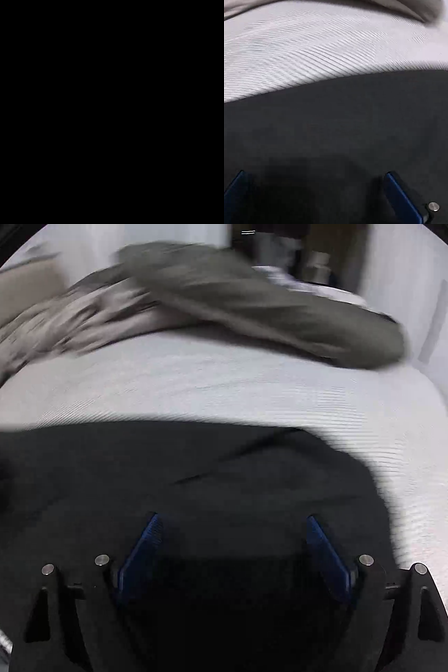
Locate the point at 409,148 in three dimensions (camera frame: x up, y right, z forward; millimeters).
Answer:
(-38, 83, 164)

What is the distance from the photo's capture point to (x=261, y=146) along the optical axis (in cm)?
14.5

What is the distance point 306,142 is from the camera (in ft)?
0.506

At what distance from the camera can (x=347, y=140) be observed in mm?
161

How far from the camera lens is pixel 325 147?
15.4 cm

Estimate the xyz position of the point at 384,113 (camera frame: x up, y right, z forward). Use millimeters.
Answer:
(-1, 59, 191)

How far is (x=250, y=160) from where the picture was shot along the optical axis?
133 millimetres

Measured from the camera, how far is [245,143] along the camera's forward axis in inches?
5.63

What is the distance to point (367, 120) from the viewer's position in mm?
181

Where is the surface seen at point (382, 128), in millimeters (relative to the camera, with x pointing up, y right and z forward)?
(-17, 52, 177)

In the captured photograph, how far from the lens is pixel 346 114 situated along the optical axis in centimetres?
18.2

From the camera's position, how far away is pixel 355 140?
163 mm
